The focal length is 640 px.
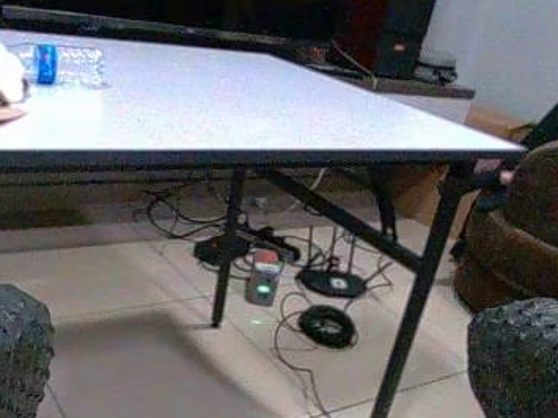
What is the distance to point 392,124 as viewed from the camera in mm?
987

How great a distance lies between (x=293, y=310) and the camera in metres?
1.788

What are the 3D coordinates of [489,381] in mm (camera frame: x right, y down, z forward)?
(32, 26, 99)

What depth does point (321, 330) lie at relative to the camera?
1.679m

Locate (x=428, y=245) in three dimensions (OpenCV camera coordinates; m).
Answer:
(0.236, 0.061, 1.047)

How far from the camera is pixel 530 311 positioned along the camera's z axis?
0.319 ft

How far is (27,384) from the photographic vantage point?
0.086 m

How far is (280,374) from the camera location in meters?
1.498

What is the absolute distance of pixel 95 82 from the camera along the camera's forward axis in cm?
83.1

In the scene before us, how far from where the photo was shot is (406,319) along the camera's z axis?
3.582 ft

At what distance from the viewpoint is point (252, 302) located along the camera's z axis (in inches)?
70.03

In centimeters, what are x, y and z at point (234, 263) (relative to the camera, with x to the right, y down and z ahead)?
(-14.1, 17.0, 197.5)
